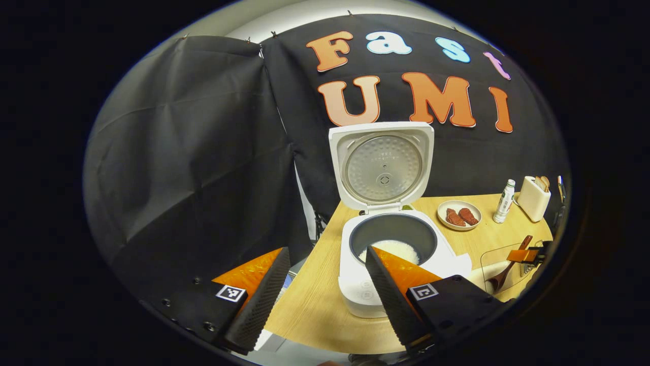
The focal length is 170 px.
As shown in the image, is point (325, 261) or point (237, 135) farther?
point (237, 135)

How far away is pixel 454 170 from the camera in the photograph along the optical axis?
610 millimetres

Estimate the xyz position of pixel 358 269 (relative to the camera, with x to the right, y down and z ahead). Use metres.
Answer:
(0.060, 0.175, 0.261)

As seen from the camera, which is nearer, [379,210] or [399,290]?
[399,290]

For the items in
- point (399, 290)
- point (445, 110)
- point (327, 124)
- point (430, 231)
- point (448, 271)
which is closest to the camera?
point (399, 290)

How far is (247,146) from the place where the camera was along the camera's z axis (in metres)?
0.664

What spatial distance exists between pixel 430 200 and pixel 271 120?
96.9cm

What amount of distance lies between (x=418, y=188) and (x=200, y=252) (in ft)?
2.413

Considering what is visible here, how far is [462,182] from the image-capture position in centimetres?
61.1

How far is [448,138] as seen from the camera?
0.556m

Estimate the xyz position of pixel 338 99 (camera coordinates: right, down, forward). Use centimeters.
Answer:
(6.4, -50.9, 73.2)

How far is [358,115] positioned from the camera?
73.3 centimetres

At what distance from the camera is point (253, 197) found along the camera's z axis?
719mm

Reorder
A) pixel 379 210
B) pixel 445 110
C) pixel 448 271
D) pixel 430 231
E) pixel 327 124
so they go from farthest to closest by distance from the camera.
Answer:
1. pixel 327 124
2. pixel 445 110
3. pixel 379 210
4. pixel 430 231
5. pixel 448 271

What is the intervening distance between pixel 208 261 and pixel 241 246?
0.654 feet

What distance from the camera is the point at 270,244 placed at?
0.836 metres

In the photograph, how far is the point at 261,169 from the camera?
76.4cm

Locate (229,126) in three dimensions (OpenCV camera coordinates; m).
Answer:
(-0.404, -0.284, 0.552)

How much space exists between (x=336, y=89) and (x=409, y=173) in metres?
0.654

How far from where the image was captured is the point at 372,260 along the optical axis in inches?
4.80

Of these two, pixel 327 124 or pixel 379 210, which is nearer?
pixel 379 210

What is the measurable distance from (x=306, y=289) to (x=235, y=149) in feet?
2.116

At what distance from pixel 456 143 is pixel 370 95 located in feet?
1.587
